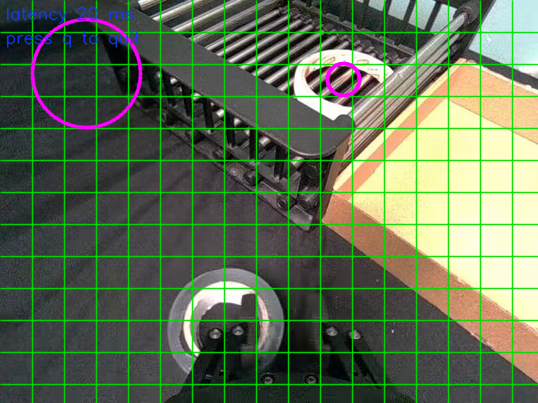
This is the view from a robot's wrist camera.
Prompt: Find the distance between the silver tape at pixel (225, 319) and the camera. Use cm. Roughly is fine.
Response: 19 cm.

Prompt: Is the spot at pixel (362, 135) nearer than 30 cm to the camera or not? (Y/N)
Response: Y.

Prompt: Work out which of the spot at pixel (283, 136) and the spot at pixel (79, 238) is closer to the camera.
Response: The spot at pixel (283, 136).

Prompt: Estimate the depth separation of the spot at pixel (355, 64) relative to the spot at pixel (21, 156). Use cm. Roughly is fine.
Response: 6 cm.

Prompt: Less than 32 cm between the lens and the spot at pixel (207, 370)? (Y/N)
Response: Y.

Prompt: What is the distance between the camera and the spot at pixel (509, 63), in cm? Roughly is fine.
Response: 36 cm.

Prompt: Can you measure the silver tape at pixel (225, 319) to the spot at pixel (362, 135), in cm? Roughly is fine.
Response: 14 cm.

